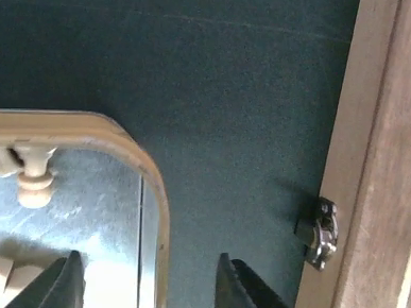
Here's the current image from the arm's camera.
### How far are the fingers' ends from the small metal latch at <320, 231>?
81 mm

